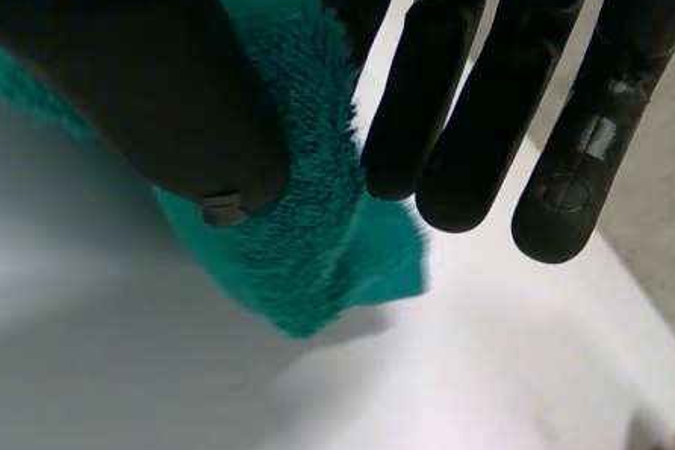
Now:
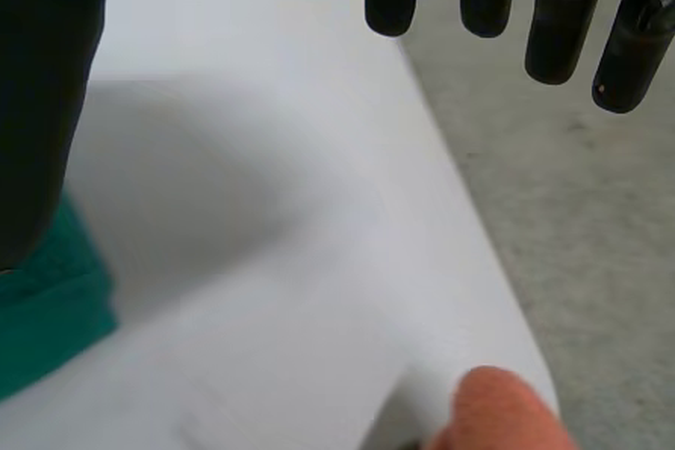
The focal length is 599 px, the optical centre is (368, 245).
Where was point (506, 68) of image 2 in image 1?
[649, 181]
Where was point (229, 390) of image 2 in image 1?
[552, 402]
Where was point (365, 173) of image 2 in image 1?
[571, 272]
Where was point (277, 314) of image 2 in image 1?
[558, 361]
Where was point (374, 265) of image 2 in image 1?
[596, 333]
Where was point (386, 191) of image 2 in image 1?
[586, 283]
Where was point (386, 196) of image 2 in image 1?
[587, 286]
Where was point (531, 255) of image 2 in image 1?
out of view
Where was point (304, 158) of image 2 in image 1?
[540, 266]
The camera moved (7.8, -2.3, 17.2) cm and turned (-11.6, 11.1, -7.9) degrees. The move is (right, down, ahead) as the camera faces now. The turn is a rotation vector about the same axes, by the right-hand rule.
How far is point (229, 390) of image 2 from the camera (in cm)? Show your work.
In image 1: (552, 402)
Lens distortion: small
Corrected for the turn = (552, 402) rotated by (11.6, -11.1, 7.9) degrees = (413, 288)
Parallax in x = 413 - 229 = 184 px
Pixels from centre = 413 - 368 = 45 px
Depth = (focal length * move right - pixels from centre * move ahead) / parallax = (599 * 7.8 - 45 * 17.2) / 184 = (4672.2 - 774) / 184 = 3898.2 / 184 = 21.2 cm
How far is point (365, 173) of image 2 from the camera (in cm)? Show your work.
In image 1: (571, 272)
Lens distortion: small
Corrected for the turn = (571, 272) rotated by (11.6, -11.1, 7.9) degrees = (452, 170)
Parallax in x = 452 - 365 = 87 px
Pixels from centre = 452 - 368 = 84 px
Depth = (focal length * move right - pixels from centre * move ahead) / parallax = (599 * 7.8 - 84 * 17.2) / 87 = (4672.2 - 1444.8) / 87 = 3227.4 / 87 = 37.1 cm
